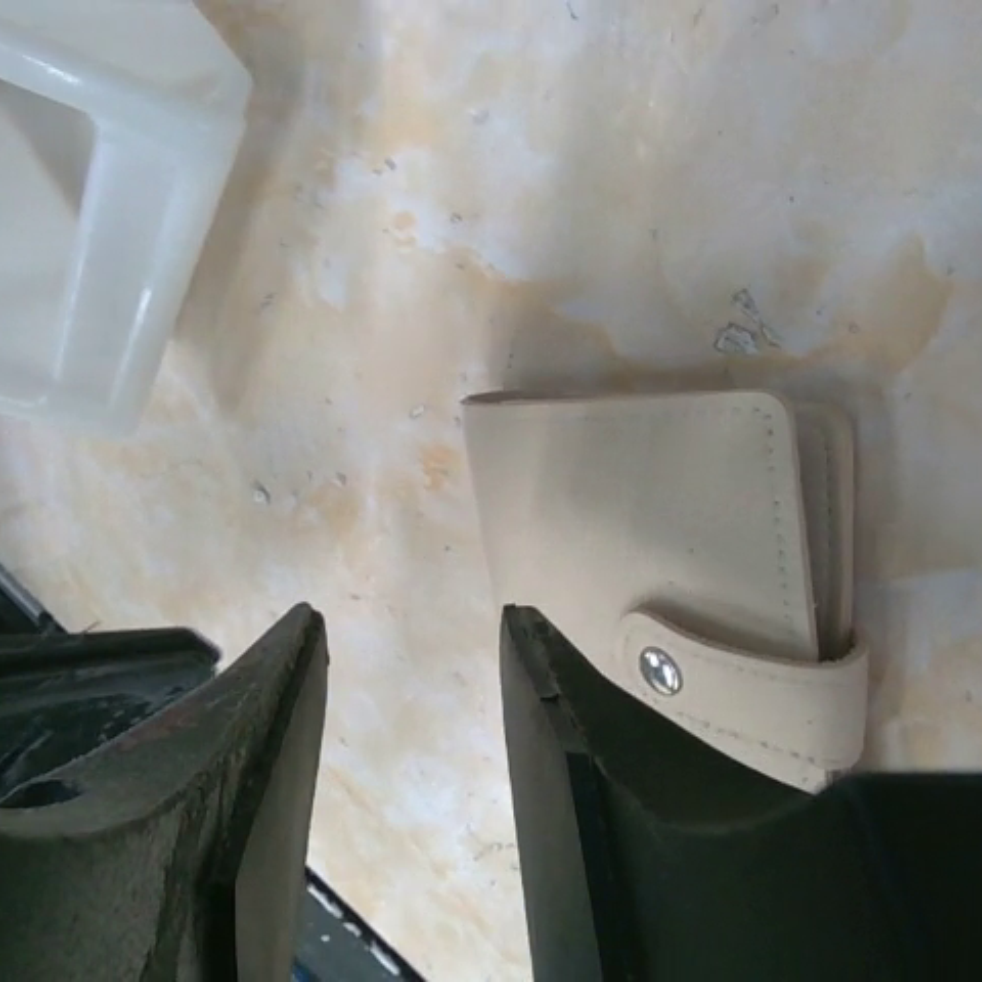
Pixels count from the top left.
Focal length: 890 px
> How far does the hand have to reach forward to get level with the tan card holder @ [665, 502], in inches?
0.9 inches
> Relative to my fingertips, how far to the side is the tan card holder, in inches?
1.8 inches right
